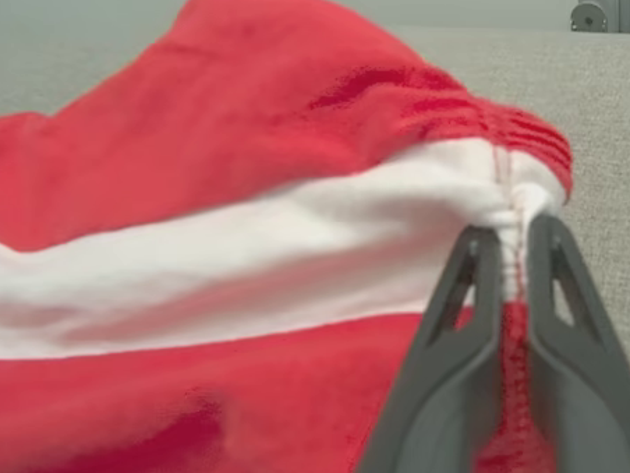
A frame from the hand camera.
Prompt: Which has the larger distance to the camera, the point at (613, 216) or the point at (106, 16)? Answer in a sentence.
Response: That would be the point at (106, 16).

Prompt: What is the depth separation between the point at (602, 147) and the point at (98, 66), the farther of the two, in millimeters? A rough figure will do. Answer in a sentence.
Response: The gap is 203 mm.

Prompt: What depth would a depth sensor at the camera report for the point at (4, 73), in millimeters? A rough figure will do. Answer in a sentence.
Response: Its depth is about 498 mm.

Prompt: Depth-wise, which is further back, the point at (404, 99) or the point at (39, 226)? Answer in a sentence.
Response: The point at (39, 226) is further away.

